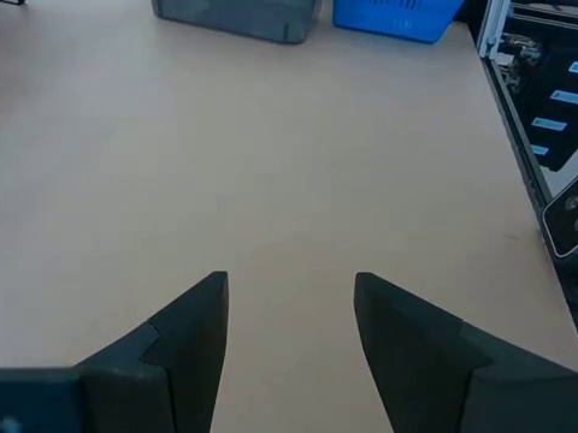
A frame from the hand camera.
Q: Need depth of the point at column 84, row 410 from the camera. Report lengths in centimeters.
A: It's 3.4 cm away.
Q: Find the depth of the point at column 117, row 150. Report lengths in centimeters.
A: The depth is 28.2 cm.
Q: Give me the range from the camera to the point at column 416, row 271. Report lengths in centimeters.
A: 25.7 cm, roughly.
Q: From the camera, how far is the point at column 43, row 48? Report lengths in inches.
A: Depth: 14.6 in.
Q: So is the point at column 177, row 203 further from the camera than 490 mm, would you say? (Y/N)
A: N
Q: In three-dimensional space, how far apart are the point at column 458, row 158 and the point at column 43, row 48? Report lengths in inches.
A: Around 16.3 in, point to point.
